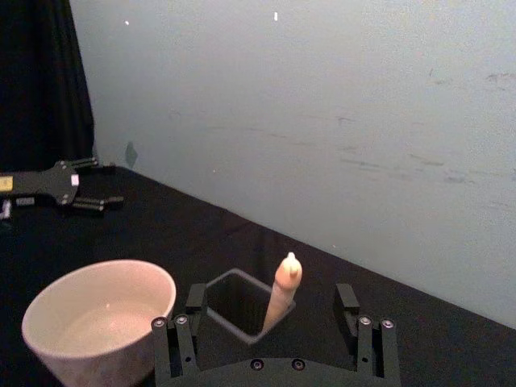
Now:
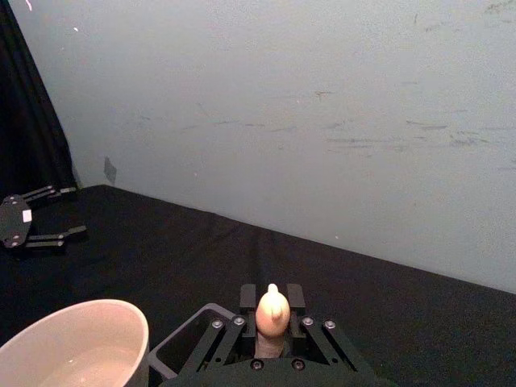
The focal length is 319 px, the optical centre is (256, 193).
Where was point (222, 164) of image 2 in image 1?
[241, 165]
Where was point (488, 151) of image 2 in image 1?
[474, 191]
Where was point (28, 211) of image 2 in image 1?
[76, 176]
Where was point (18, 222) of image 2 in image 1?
[68, 184]
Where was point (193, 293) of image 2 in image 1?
[203, 273]
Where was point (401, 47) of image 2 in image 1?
[415, 93]
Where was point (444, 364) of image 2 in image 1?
[411, 359]
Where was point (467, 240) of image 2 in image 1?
[446, 263]
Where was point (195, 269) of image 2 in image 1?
[205, 254]
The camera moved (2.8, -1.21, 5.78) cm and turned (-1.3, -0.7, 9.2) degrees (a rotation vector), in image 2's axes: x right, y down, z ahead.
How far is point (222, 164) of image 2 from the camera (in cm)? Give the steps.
In image 1: (241, 165)
Lens distortion: small
Without the rotation = (241, 165) rotated by (1.3, 0.7, -9.2) degrees = (240, 160)
Shift in x = 240 - 222 = 18 px
Pixels from centre = 240 - 256 = -16 px
Depth = (focal length * move right - pixels from centre * move ahead) / shift = (319 * 2.8 - (-16) * 5.78) / 18 = (893.2 - (-92.48)) / 18 = 985.68 / 18 = 54.8 cm
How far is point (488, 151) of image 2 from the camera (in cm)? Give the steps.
In image 1: (474, 191)
Lens distortion: small
Without the rotation = (474, 191) rotated by (1.3, 0.7, -9.2) degrees = (476, 148)
Shift in x = 476 - 488 = -12 px
Pixels from centre = 476 - 256 = 220 px
Depth = (focal length * move right - pixels from centre * move ahead) / shift = (319 * 2.8 - 220 * 5.78) / (-12) = (893.2 - 1271.6) / (-12) = -378.4 / (-12) = 31.5 cm
